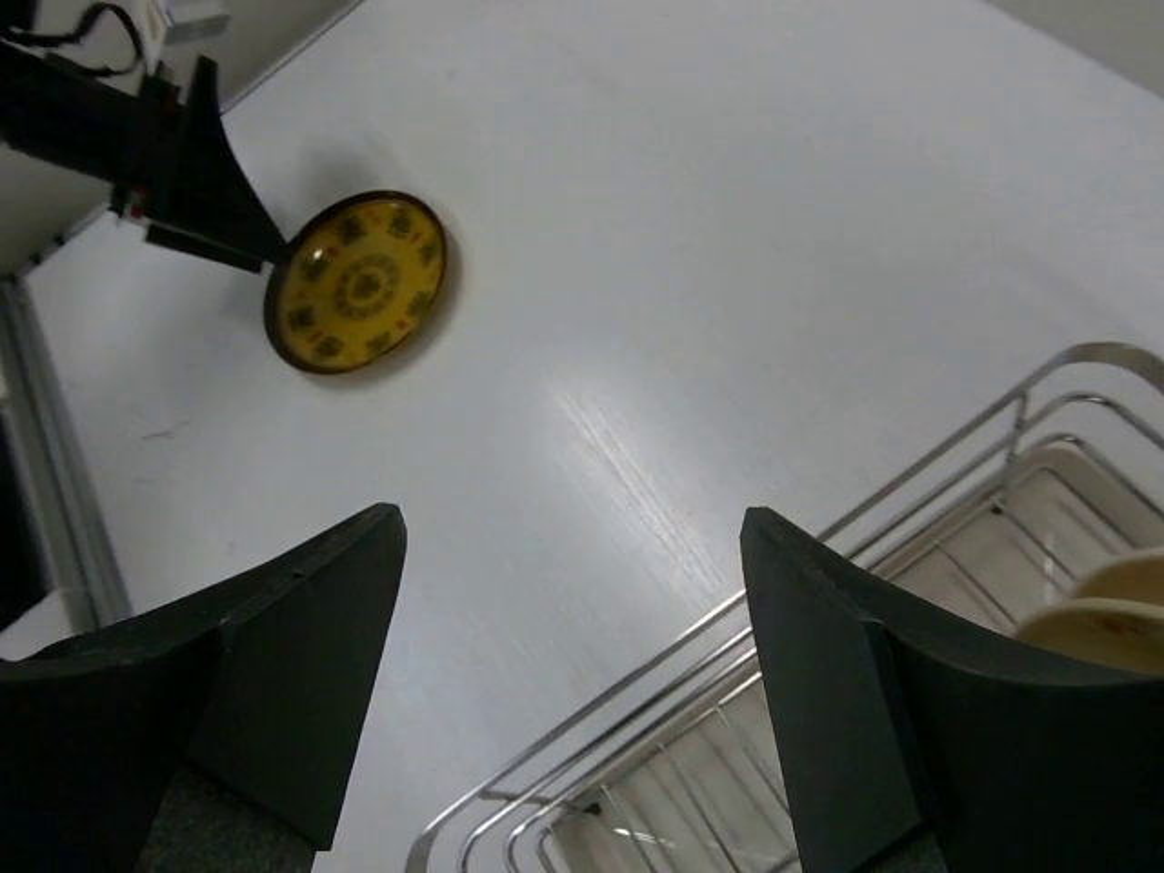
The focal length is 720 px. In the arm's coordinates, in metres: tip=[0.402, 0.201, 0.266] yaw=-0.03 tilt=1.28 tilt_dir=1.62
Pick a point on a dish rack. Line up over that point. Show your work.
Dish rack: pixel (657, 781)
Spot straight below the gripper: (707, 647)
Gap right in the picture ≈ -0.026 m
Gap up in the picture ≈ -0.063 m
Picture right, in the arm's axes = (cos(yaw), sin(yaw)) = (cos(-0.03), sin(-0.03)) = (1.000, -0.030)
Picture up, in the arm's axes = (-sin(yaw), cos(yaw)) = (0.030, 1.000)
Move = gap right · picture right + gap up · picture up = -0.026 · (1.000, -0.030) + (-0.063) · (0.030, 1.000) = (-0.028, -0.062) m
New position = tip + move = (0.402, 0.201) + (-0.028, -0.062) = (0.374, 0.139) m
Length of the move = √((-0.028)² + (-0.062)²) = 0.068 m
Lined up to begin with (within 0.02 m)? 0.068 ≥ 0.02, so no
